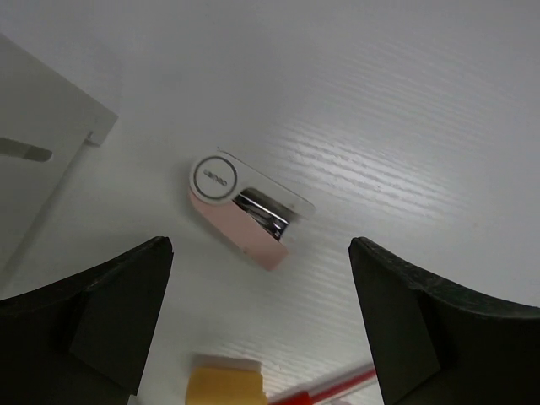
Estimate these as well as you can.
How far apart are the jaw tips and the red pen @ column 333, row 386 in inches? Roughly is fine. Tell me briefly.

Measured at the fingertips, my distance to the red pen @ column 333, row 386 is 4 inches.

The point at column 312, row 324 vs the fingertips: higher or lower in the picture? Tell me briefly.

The point at column 312, row 324 is lower in the picture.

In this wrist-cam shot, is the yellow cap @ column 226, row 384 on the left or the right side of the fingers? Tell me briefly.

Relative to my fingers, the yellow cap @ column 226, row 384 is on my left.

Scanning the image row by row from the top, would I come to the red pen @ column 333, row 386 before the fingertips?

No.

